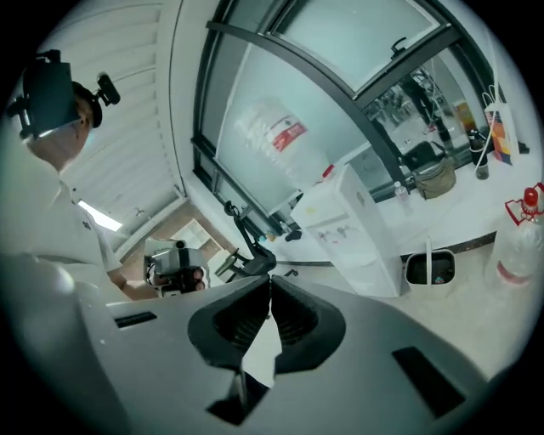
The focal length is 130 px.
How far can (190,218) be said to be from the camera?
9.851 feet

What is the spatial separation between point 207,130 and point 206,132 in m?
0.063

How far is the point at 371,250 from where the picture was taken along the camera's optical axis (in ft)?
1.567

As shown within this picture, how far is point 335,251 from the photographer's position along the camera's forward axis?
0.634m

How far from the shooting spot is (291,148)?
0.474 meters

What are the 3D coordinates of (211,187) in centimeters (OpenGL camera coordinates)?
(-129.1, 61.2, -256.3)

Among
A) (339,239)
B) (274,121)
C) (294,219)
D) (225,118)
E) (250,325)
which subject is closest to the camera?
(250,325)

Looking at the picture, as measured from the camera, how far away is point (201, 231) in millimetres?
3013

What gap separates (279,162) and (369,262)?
631mm

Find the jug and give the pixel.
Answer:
(518, 249)

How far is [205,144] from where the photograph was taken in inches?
71.47

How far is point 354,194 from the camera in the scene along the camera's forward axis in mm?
466

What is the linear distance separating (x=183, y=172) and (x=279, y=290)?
3.164 metres

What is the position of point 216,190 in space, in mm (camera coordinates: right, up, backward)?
(-1149, 524, -2520)

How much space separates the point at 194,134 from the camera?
1.741m

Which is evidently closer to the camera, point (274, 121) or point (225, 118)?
point (274, 121)

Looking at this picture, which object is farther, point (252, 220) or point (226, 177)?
point (252, 220)

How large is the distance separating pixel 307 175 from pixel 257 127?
0.954 feet
